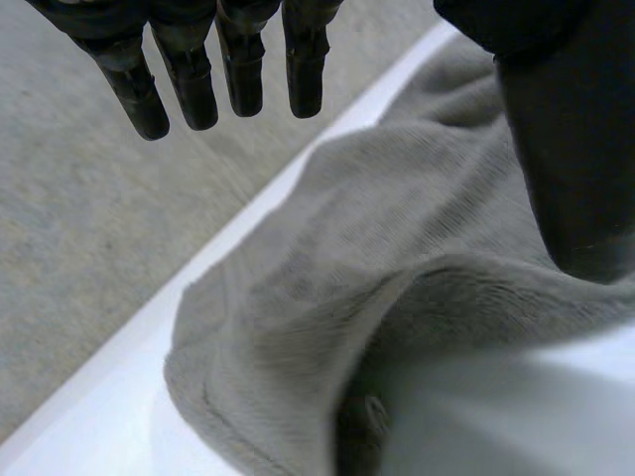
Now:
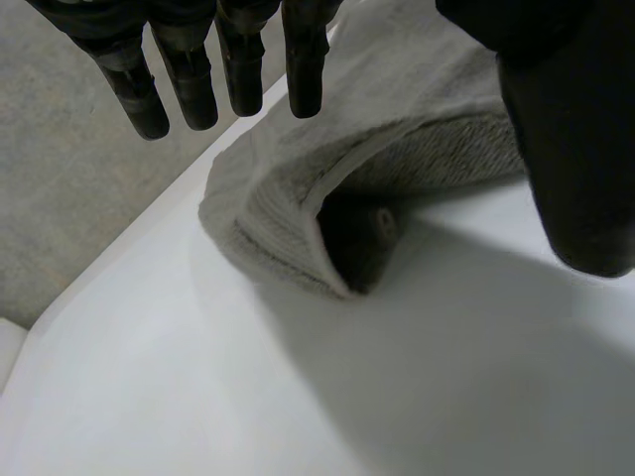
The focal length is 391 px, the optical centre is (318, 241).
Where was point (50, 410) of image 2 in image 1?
out of view
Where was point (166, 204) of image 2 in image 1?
[130, 338]
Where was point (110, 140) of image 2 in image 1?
[74, 271]
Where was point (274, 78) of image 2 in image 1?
[245, 202]
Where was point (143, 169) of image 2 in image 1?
[108, 298]
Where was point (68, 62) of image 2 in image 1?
[37, 198]
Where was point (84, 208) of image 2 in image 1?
[38, 345]
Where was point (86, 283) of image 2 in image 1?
[28, 438]
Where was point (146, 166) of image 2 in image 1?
[111, 295]
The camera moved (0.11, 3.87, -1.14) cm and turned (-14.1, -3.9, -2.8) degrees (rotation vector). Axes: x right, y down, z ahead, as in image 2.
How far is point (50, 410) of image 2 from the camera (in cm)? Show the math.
In image 1: out of view, so can't triangulate
Depth by eye ~ 31.7 cm
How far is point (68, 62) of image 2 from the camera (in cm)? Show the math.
In image 1: (37, 198)
Lens distortion: small
With the camera's turn undone = (37, 198) rotated by (14.1, 3.9, 2.8) degrees = (64, 87)
Parallax in y = 87 - 62 = 25 px
Pixels from centre = 87 - 241 = -154 px
Depth = (focal length * move down - pixels from centre * move ahead) / parallax = (391 * 3.87 - (-154) * (-1.14)) / 25 = (1513.17 - 175.56) / 25 = 1337.61 / 25 = 53.5 cm
